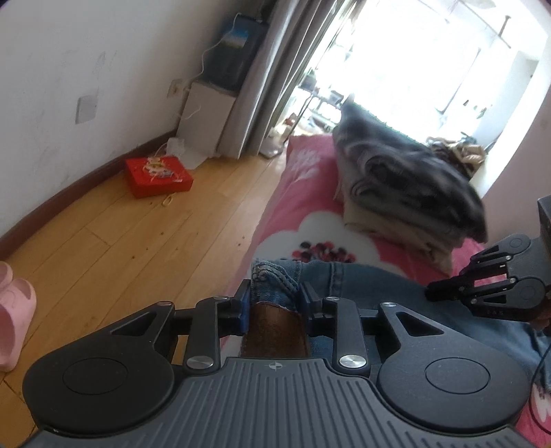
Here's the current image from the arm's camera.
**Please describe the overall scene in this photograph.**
The photograph shows an indoor room with a tan floor, pale walls and a bright window with curtains. Dark fabric items lie on a red and white patterned surface, with a black gripper in the foreground and another black robotic device at the right edge. A red object rests on the floor near the wall, and part of a pink item is visible at the left edge.

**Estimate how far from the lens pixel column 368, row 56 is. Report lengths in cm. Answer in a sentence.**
The distance from the camera to pixel column 368, row 56 is 222.7 cm.

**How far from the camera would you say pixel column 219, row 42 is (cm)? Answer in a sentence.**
Relative to the camera, pixel column 219, row 42 sits at a depth of 92.7 cm.

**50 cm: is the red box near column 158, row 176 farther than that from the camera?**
Yes.

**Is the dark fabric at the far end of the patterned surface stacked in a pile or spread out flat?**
It is stacked in a pile.

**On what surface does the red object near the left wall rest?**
On the tan floor.

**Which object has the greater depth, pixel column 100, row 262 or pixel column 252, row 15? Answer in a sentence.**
Comparing pixel column 100, row 262 with pixel column 252, row 15, the object at greater depth is pixel column 252, row 15.

